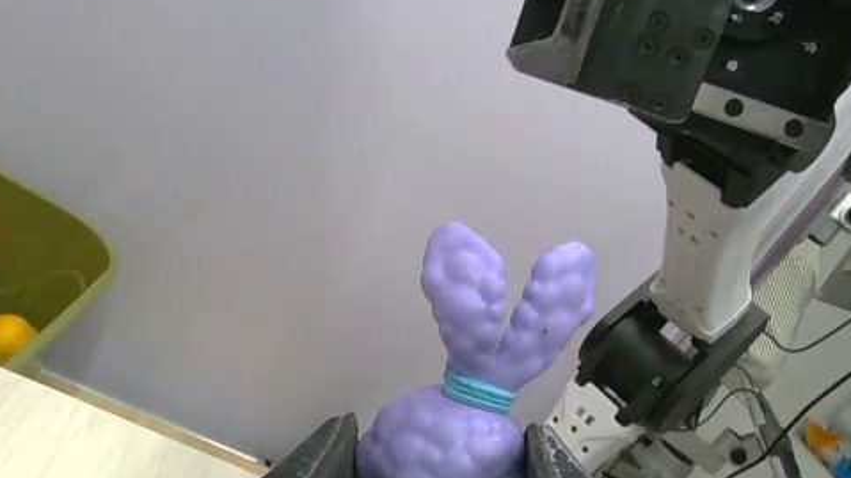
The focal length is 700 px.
The purple-and-pink toy at (441,455) within 0.04 m of the fingers' ends?
=> yes
